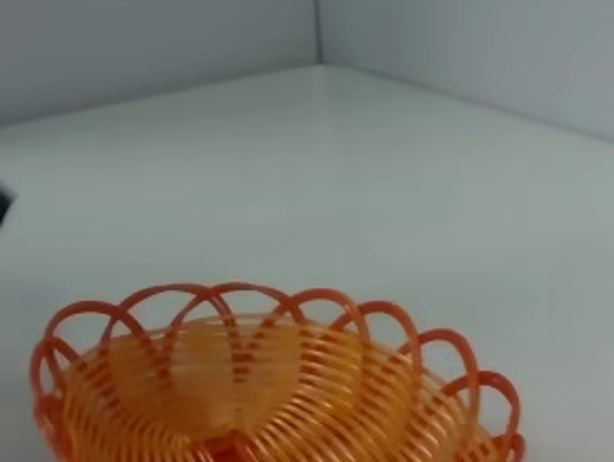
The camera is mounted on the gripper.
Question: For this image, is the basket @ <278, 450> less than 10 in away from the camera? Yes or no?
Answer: no

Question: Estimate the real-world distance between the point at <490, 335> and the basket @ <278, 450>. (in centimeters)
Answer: 12.3 cm

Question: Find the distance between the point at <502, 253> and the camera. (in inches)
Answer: 22.6 in

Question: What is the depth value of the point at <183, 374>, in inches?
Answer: 17.3 in

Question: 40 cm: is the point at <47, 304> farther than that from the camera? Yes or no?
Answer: yes

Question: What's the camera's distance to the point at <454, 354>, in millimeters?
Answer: 483 mm

